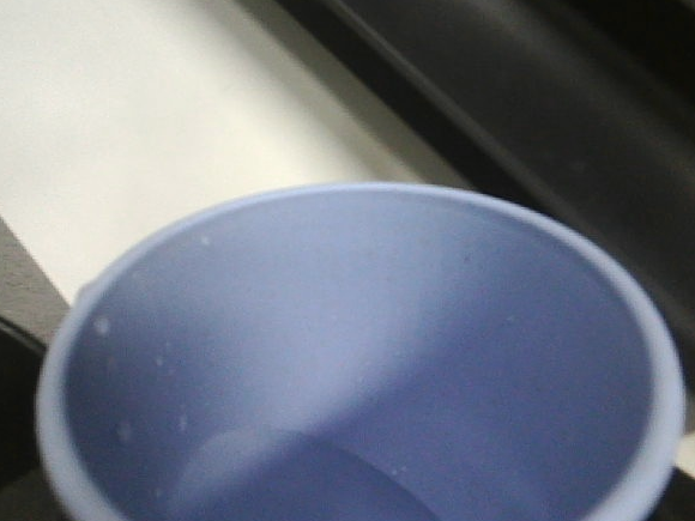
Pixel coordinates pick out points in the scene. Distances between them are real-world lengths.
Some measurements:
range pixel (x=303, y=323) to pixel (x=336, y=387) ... 17 mm.
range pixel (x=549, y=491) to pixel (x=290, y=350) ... 61 mm.
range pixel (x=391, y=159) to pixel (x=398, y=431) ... 262 mm.
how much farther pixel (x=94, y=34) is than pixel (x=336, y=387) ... 318 mm.
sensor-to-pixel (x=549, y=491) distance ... 102 mm.
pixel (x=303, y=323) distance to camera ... 135 mm.
